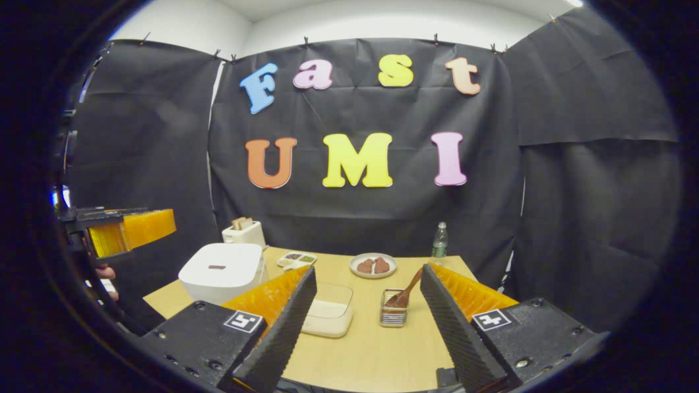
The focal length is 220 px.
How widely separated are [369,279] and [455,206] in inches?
23.55

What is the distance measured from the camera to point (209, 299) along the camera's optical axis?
1.238ft

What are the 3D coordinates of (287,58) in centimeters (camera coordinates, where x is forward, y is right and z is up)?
(99.8, -40.7, 95.2)

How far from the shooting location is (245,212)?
3.714 ft

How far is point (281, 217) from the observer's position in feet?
3.703

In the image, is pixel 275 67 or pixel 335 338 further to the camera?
pixel 275 67

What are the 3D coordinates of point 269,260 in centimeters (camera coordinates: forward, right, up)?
(91.8, -38.6, -34.9)

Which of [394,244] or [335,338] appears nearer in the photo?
[335,338]

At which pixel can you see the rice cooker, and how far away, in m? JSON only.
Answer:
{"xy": [219, 271], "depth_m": 0.456}

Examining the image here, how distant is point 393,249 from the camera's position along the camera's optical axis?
1060 mm

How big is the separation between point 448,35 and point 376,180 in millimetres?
1201

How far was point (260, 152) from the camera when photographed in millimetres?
1093

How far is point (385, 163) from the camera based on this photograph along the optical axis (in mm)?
1042

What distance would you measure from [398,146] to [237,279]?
95.0cm

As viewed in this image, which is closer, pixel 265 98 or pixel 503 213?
pixel 503 213

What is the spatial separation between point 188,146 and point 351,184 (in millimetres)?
956

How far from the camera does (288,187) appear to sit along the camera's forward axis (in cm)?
111.2

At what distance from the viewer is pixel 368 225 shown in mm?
1065
